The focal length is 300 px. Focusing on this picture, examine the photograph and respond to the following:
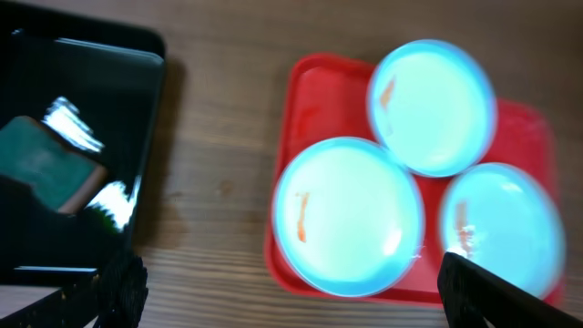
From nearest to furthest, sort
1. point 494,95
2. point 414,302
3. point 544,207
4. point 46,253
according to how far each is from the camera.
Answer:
point 46,253, point 414,302, point 544,207, point 494,95

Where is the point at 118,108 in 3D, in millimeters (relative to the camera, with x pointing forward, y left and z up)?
(334, 197, 64)

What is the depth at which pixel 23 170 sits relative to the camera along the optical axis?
0.275 m

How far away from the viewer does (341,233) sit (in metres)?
0.359

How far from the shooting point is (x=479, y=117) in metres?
0.412

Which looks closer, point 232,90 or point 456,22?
point 232,90

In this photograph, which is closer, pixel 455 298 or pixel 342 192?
pixel 455 298

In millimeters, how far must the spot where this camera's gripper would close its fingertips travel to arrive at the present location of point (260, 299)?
261

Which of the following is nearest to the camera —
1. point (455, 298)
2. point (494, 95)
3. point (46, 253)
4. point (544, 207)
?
point (455, 298)

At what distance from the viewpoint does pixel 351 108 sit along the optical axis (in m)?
0.397

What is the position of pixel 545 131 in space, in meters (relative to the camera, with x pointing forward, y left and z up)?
(0.450, -0.389, 0.052)

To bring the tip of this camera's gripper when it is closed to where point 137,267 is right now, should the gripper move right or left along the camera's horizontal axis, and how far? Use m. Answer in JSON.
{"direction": "left", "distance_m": 0.047}

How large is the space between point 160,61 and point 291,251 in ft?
0.892

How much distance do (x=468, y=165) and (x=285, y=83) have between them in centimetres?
27.1

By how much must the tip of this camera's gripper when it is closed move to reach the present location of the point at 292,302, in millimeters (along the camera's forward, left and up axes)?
(238, -2, -121)

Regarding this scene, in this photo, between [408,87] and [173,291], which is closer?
[173,291]

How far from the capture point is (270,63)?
0.389 meters

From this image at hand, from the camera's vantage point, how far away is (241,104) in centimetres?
36.9

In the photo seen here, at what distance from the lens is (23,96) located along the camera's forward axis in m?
0.316

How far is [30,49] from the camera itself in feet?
1.072

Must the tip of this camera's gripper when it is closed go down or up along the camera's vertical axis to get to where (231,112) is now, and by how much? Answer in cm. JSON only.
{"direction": "up", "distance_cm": 9.8}

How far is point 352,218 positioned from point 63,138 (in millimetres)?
338

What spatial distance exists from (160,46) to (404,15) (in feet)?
1.173

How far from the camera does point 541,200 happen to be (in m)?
0.410

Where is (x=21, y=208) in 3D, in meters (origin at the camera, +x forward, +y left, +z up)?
(0.295, 0.274, -0.043)

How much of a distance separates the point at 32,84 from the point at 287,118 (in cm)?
28.5

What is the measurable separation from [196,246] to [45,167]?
0.536ft
